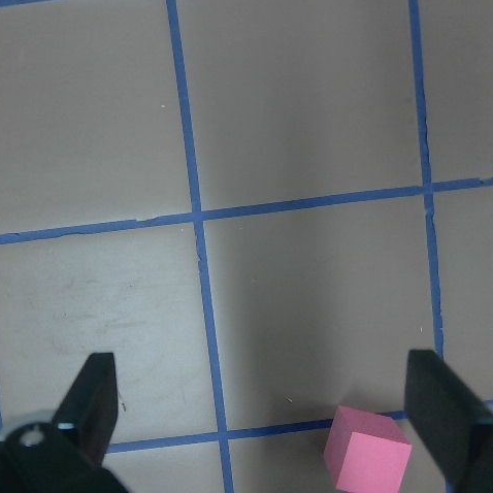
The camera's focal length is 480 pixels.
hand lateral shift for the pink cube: right by 11.6cm
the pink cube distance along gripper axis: 25.8cm
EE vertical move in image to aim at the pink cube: down
